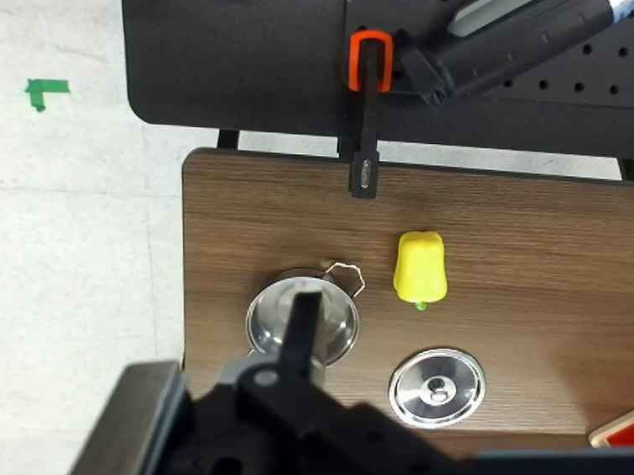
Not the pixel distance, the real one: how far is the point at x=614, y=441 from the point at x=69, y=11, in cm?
116.8 centimeters.

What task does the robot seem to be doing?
Handling cookware and toy food, perhaps reaching for the pot

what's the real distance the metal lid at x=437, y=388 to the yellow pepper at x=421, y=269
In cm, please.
17.0 centimeters.

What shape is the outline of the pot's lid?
Round

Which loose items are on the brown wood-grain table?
A metal pot, a metal lid, a yellow toy pepper and part of a red object with a pale edge

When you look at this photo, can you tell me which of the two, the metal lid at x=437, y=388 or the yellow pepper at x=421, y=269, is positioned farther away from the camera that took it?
The metal lid.

